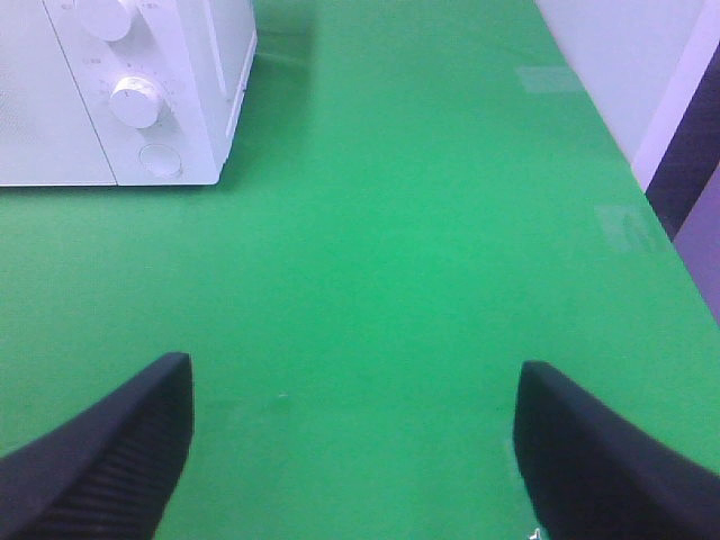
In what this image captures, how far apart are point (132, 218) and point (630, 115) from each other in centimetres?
48.4

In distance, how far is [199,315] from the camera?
426mm

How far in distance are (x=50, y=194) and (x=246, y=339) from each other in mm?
258

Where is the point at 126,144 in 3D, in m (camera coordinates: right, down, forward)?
(-0.196, -0.088, 0.476)

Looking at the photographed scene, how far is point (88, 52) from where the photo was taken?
0.416m

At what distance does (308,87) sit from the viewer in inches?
25.29

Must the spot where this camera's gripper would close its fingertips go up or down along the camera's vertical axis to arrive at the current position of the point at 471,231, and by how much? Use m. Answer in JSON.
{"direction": "up", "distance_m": 0.047}

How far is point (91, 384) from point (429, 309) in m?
0.244

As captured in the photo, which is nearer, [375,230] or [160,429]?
[160,429]

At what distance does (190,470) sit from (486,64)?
543 mm

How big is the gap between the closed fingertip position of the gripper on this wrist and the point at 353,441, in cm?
25.5

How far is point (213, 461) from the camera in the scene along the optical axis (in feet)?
1.153

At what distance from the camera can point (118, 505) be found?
0.085m

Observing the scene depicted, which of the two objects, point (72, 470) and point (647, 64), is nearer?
point (72, 470)

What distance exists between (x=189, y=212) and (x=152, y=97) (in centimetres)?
11.1

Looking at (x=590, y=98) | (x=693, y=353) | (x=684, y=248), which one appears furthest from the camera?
(x=684, y=248)

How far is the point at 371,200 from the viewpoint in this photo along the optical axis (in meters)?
0.512

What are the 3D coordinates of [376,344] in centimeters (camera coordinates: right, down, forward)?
(1.2, 6.9, 40.7)

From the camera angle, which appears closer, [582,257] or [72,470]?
[72,470]

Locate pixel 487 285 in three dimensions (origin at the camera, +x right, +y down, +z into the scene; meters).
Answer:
(0.101, 0.028, 0.444)

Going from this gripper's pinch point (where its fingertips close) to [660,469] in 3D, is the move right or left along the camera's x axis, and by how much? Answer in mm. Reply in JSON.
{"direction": "right", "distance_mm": 42}

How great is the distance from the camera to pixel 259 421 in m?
0.369

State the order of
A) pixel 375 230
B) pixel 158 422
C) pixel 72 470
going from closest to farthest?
1. pixel 72 470
2. pixel 158 422
3. pixel 375 230

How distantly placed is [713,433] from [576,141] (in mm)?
308

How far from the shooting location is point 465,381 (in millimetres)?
387

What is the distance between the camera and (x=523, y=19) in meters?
0.747

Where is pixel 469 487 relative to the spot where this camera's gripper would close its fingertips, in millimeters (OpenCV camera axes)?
(65, 111, 218)
